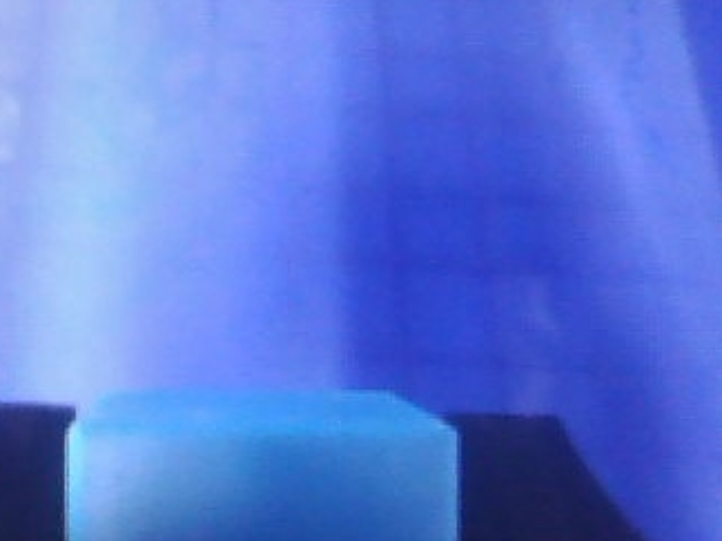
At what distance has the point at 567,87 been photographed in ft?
1.346

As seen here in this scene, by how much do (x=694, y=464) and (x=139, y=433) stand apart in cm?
28.3

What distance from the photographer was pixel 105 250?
1.113 ft

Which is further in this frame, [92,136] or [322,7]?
[322,7]

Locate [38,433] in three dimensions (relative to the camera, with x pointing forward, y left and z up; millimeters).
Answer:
(98, 29, -15)

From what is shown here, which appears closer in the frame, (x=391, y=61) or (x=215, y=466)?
(x=215, y=466)

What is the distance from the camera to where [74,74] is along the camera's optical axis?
369 mm

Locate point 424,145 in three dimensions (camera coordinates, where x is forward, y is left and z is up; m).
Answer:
(0.385, -0.022, 0.043)

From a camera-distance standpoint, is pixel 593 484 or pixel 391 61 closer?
pixel 593 484

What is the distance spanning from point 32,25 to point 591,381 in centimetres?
22.2

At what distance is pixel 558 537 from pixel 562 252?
11.21 inches

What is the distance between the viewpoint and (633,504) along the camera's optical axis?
1.096 ft

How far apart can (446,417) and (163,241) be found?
0.826ft

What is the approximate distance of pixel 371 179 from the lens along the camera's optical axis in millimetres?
374

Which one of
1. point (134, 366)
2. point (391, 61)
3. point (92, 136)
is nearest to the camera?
point (134, 366)

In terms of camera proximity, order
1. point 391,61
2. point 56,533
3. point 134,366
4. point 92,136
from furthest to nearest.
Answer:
point 391,61 → point 92,136 → point 134,366 → point 56,533

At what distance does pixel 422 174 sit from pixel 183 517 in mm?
295

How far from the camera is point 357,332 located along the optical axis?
1.129 feet

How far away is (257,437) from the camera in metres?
0.092

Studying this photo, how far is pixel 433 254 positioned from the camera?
1.194 ft

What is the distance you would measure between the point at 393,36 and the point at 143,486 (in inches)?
13.21

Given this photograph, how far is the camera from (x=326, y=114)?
0.384 metres

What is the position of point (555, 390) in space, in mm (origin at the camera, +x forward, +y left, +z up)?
(348, -59, -37)
